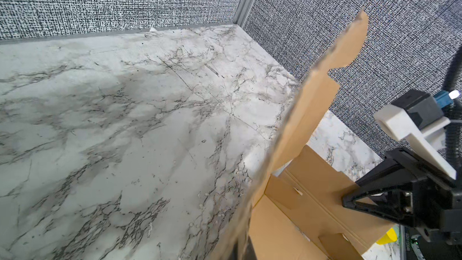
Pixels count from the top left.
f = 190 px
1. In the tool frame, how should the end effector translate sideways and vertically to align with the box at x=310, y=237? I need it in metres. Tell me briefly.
The gripper should go 0.120 metres right and 0.179 metres down.
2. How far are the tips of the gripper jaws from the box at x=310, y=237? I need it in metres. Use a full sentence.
The separation between the fingertips and the box at x=310, y=237 measures 0.257 metres.
